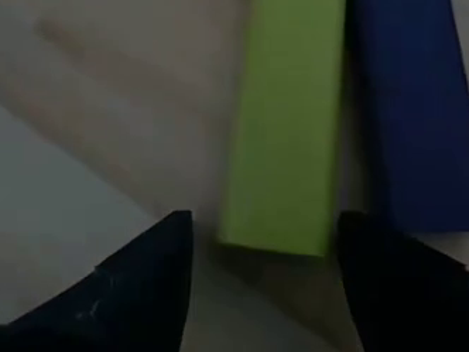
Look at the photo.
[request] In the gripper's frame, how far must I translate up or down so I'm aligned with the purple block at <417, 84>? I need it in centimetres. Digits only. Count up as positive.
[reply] 3.3
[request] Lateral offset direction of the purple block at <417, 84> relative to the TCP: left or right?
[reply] right
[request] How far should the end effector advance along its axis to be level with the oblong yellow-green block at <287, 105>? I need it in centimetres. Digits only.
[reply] 0.6
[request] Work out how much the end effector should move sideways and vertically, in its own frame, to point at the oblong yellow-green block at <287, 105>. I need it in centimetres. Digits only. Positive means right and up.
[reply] [0.4, 2.9]
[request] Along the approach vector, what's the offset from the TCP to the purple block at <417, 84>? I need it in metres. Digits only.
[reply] 0.009
